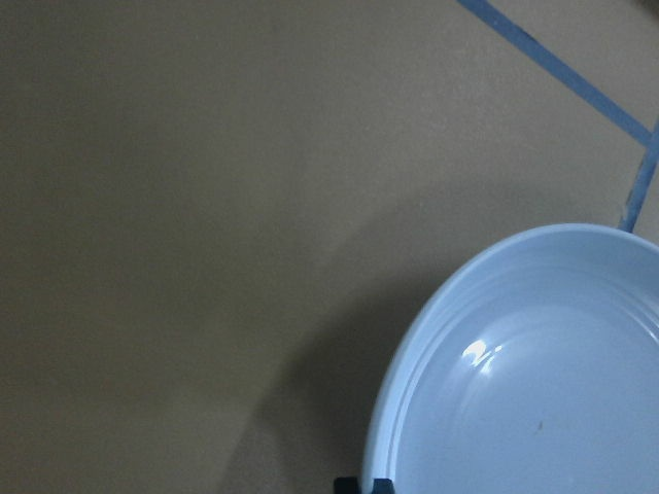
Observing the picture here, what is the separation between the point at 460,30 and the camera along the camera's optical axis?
21.9cm

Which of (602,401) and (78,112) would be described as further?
(602,401)

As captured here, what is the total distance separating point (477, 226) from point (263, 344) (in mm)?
109

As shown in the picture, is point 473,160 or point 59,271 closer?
point 59,271

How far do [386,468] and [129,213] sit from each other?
13.1 cm

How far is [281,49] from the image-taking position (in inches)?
7.55

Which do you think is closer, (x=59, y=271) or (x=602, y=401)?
(x=59, y=271)

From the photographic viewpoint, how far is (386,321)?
0.202m

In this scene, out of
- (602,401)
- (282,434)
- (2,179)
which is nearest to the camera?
(2,179)

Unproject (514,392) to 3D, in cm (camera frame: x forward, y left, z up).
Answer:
(20.1, -7.8, -6.0)

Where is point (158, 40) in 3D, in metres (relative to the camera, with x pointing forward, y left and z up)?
(0.177, 0.063, 0.077)

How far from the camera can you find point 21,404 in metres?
0.159

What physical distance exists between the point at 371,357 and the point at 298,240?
0.058 metres

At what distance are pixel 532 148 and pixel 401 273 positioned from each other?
0.302 feet

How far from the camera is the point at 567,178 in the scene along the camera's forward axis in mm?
236

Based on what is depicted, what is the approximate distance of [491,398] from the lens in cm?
19.8

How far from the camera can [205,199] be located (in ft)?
0.592

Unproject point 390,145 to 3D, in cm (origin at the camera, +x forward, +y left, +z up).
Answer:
(20.6, -2.6, 4.5)

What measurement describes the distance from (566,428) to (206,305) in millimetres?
162

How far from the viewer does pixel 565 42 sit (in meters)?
0.239

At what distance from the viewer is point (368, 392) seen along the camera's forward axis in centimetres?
19.9

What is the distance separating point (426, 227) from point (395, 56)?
76mm

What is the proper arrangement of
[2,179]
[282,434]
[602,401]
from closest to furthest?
[2,179] < [282,434] < [602,401]
